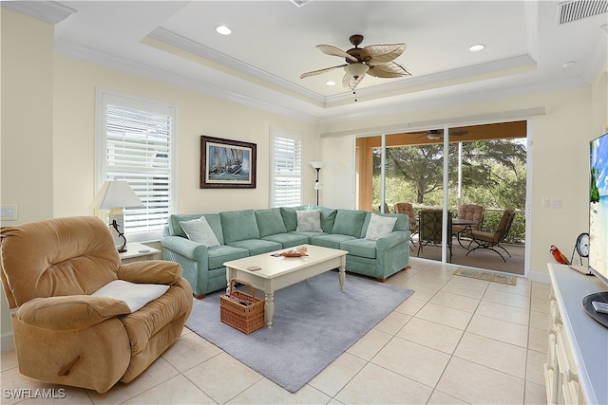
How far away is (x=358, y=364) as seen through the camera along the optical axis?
2.29m

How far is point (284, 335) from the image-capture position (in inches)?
107

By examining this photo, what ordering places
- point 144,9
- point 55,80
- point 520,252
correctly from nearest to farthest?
point 144,9
point 55,80
point 520,252

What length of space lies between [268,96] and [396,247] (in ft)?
10.1

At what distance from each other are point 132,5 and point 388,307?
3648 mm

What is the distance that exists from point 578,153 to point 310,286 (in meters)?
3.87

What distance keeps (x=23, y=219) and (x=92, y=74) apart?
1.78 meters

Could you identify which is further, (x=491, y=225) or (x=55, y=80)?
(x=491, y=225)

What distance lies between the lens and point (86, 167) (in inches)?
132

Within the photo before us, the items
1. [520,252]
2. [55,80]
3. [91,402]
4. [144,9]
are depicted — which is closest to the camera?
[91,402]

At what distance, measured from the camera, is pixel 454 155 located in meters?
5.08

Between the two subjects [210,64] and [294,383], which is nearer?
[294,383]

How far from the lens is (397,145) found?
18.7 feet

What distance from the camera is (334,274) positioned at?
15.0 ft

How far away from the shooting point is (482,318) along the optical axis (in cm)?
310

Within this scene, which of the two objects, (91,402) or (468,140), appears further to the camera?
(468,140)

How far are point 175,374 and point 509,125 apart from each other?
5204 millimetres

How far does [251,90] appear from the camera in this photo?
470cm

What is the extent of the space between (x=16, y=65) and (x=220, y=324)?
8.80 feet

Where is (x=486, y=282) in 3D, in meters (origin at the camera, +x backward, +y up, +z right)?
(-4.25, -1.10, 2.51)

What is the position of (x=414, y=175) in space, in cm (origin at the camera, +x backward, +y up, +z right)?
(-555, 48, 198)

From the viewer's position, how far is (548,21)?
8.41 feet

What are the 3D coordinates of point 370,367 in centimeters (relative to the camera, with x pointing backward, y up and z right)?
(-226, -121, 48)
